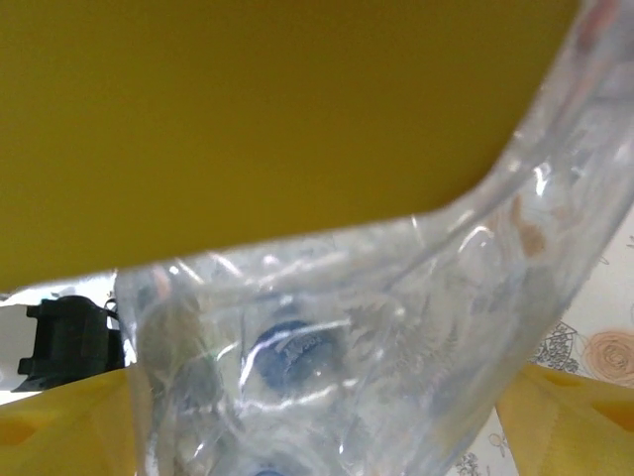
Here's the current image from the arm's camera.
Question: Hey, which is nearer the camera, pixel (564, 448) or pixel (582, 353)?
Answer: pixel (564, 448)

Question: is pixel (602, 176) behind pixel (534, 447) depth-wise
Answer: yes

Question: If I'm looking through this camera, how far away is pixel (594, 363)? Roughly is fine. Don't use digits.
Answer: eleven inches

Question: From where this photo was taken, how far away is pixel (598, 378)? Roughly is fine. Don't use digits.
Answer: eleven inches

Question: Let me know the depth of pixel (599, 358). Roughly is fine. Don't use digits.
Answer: eleven inches

